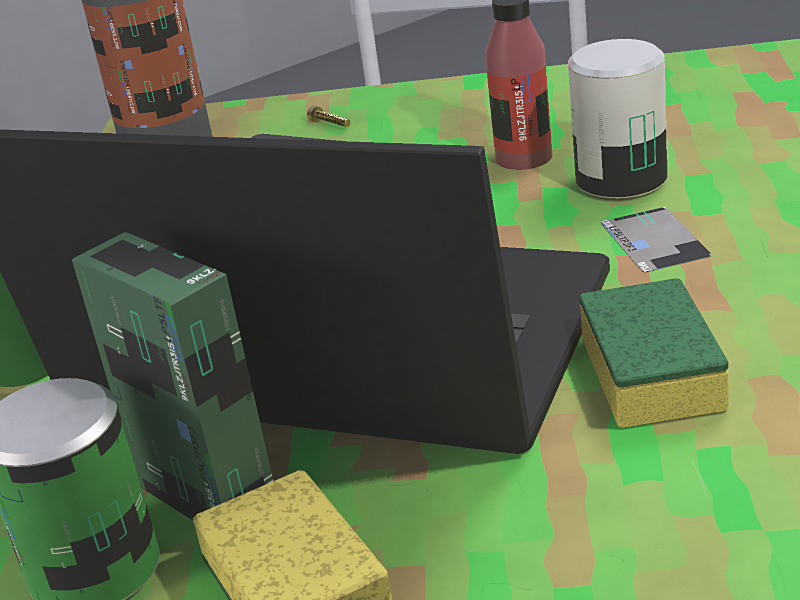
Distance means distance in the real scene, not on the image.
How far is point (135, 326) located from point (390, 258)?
141mm

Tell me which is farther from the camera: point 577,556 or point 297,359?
point 297,359

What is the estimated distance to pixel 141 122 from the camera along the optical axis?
3.897 ft

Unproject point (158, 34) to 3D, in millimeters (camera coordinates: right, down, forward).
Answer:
(-214, -236, 1152)

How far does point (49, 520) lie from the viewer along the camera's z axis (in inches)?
26.16

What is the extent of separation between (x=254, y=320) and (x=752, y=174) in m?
0.472

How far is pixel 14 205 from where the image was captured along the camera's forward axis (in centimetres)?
77.7

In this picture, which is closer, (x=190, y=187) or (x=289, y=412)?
(x=190, y=187)

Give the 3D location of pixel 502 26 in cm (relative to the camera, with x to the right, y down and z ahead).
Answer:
(8.3, -22.2, 105.4)

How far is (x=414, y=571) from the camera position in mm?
699

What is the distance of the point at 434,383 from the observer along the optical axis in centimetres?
75.6

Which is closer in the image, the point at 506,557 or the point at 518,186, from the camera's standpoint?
the point at 506,557

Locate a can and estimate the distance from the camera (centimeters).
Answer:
(73,493), 66.0 centimeters

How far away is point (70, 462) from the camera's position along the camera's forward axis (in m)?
0.652

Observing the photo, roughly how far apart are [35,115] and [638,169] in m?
2.836

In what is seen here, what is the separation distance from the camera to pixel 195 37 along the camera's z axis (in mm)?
3756

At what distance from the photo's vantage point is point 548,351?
84.2 centimetres

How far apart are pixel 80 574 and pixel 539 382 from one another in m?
0.301
